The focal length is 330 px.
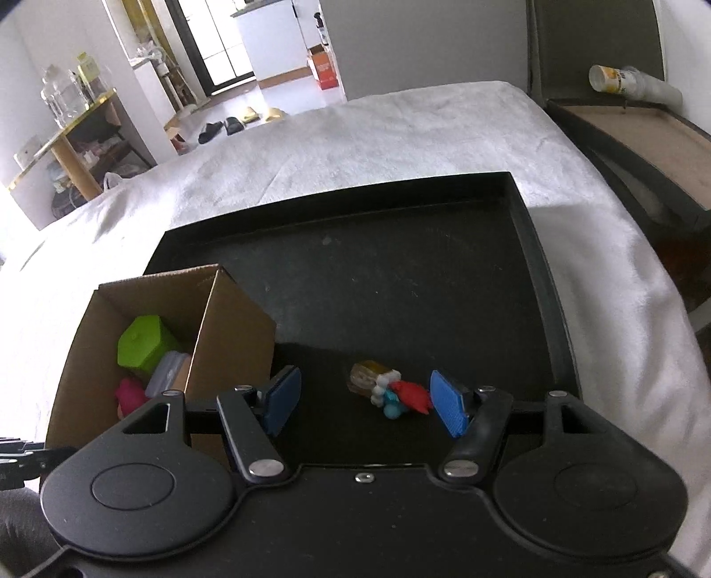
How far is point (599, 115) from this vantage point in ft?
1.423

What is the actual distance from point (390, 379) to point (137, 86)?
2.034 metres

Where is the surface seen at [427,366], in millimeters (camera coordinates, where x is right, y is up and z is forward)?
(46, -54, 234)

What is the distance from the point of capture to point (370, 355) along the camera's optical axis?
24.8 cm

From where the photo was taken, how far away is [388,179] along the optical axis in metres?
0.386

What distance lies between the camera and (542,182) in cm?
31.8

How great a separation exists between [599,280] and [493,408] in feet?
0.737

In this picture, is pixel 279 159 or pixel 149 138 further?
pixel 149 138

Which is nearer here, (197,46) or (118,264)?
(118,264)

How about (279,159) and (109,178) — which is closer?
(279,159)

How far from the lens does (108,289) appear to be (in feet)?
0.732

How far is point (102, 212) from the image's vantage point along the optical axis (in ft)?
1.986

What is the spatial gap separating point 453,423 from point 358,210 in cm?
27.1

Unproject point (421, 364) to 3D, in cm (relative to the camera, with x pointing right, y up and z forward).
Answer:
(4.1, -5.3, 23.5)

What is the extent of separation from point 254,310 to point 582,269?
269 mm

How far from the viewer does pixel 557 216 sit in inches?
11.22

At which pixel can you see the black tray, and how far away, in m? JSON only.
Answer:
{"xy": [540, 285], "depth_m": 0.239}

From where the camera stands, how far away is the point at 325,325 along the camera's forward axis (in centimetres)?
27.2
